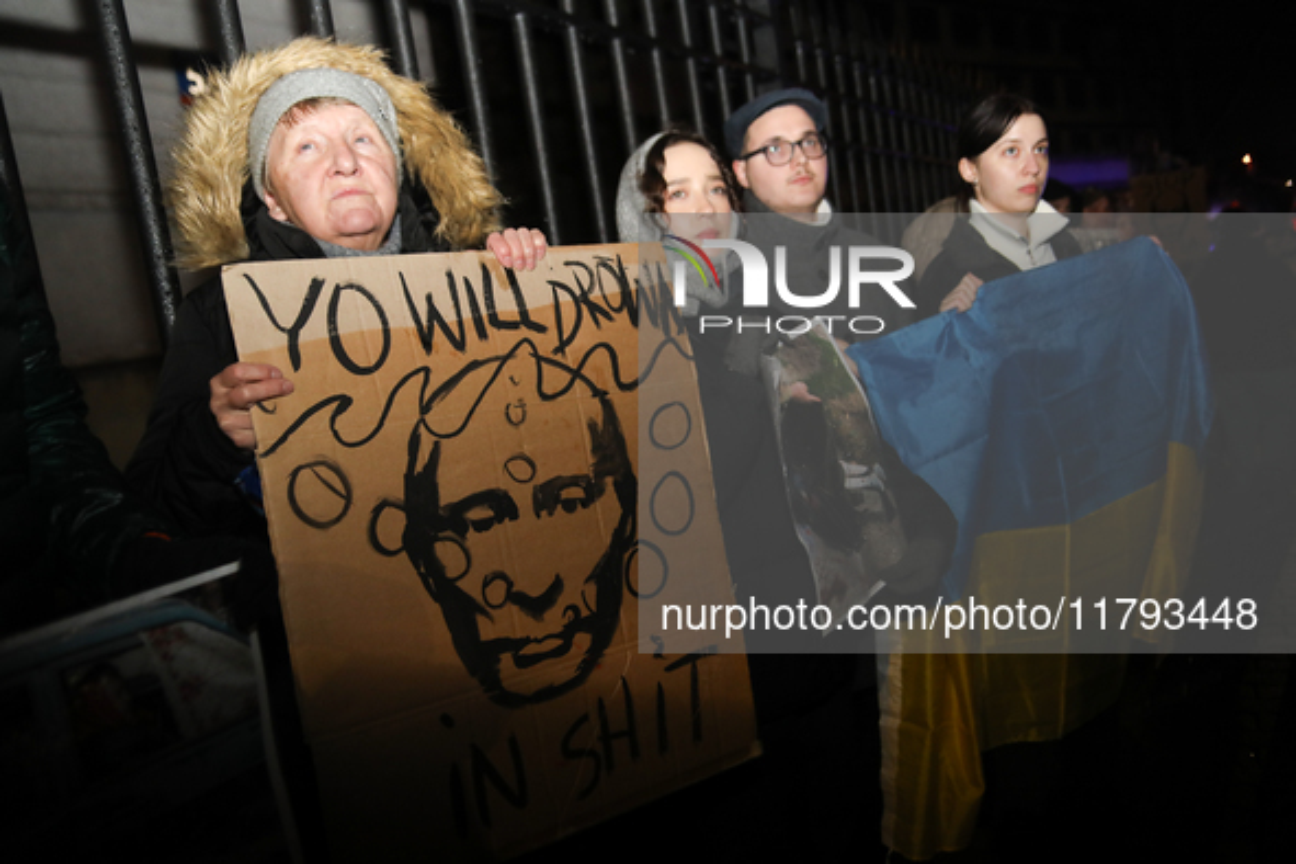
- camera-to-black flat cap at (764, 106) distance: 1.6 metres.
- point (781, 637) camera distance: 1.2 metres.
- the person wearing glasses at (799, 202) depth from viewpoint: 1.6 metres.
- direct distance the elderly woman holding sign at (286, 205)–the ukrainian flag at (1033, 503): 1.1 metres.
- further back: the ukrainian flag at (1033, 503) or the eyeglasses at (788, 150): The eyeglasses.
